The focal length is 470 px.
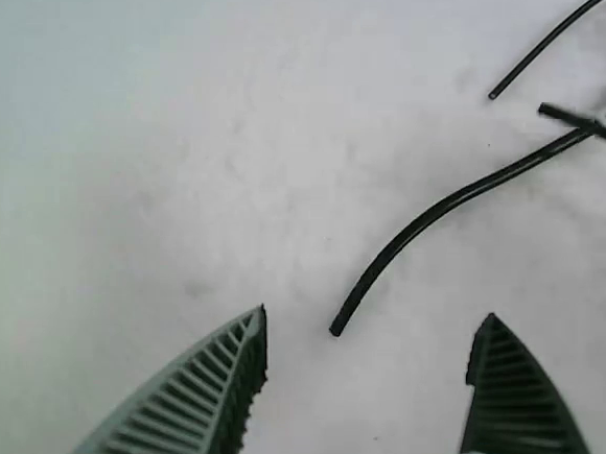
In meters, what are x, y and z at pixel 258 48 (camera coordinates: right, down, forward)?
(-0.018, -0.072, 0.193)

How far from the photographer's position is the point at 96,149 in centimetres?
19.1

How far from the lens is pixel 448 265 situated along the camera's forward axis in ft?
0.527

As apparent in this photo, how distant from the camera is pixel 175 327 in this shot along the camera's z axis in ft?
0.550

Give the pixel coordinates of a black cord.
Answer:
(429, 220)

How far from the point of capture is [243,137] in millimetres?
184

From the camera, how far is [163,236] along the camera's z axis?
0.178 meters

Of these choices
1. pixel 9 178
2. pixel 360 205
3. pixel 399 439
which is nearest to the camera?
pixel 399 439

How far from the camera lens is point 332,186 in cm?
17.4

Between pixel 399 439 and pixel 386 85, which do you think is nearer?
pixel 399 439

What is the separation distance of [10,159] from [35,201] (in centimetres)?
2.4

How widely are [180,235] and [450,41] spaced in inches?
4.91

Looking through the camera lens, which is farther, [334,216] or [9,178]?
[9,178]

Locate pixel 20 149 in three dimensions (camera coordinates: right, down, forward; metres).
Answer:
(-0.119, -0.032, 0.196)

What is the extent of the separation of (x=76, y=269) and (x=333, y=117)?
0.114 metres

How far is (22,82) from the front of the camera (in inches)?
8.05

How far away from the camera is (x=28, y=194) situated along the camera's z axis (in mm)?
190

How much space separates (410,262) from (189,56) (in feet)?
0.400
